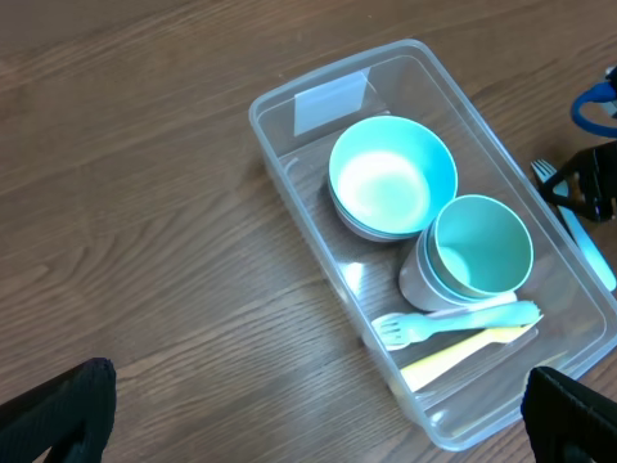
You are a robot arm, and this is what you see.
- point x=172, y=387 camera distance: 37.2cm
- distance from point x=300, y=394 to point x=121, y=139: 32.0cm
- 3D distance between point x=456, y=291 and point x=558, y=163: 27.6cm
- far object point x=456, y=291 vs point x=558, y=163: point x=558, y=163
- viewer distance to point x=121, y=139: 45.0cm
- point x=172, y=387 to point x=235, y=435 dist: 7.0cm
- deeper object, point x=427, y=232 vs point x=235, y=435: point x=235, y=435
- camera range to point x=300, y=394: 37.6cm
